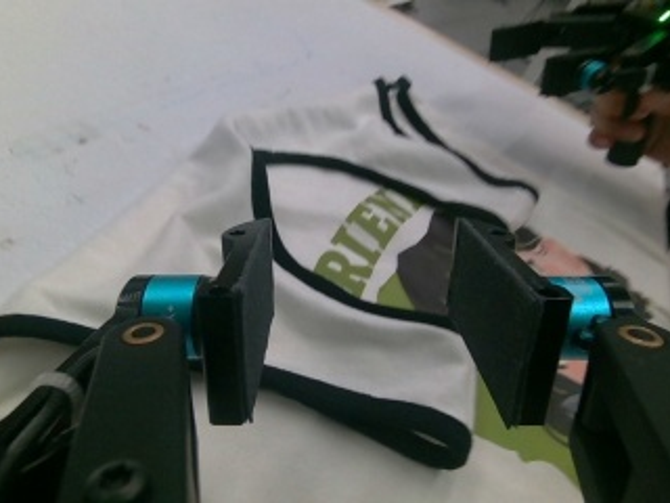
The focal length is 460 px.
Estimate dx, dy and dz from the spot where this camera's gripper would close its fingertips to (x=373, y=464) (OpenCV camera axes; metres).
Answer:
(0.006, 0.063, 0.037)

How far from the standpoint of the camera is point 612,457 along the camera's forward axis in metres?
0.071

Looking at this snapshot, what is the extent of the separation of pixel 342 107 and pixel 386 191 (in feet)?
0.300

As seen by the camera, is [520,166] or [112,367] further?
[520,166]

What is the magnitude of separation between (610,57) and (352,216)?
0.696ft

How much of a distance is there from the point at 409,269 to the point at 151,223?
120 millimetres

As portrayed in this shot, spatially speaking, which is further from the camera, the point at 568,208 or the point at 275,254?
the point at 568,208

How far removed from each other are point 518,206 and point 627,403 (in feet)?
0.864

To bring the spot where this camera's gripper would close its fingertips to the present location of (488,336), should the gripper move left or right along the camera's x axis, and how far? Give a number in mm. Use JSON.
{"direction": "right", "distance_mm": 24}

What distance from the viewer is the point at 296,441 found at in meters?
0.148

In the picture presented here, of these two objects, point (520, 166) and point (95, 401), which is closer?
point (95, 401)

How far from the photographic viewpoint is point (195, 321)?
0.078 metres

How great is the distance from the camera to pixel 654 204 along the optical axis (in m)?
0.386

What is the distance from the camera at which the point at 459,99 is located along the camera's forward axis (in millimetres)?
415

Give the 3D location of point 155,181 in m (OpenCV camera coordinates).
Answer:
(-0.084, -0.033, 0.211)

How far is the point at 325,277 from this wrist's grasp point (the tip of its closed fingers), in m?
0.088

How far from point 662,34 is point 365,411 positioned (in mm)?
309

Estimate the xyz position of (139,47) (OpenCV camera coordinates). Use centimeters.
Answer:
(-12.8, -13.4, 29.3)

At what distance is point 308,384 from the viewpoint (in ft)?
0.527

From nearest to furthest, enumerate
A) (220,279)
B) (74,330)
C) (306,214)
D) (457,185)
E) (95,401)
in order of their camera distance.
(95,401) < (220,279) < (74,330) < (306,214) < (457,185)

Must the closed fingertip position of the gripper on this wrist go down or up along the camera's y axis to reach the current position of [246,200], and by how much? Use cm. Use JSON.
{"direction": "up", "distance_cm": 3.2}

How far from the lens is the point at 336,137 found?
29.3 cm

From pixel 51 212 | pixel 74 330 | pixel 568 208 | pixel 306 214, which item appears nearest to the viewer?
pixel 74 330

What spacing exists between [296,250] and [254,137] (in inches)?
3.50

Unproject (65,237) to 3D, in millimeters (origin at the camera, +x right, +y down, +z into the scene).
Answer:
(-105, -5, 173)

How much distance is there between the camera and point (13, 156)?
7.59 inches

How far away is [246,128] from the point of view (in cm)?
26.4
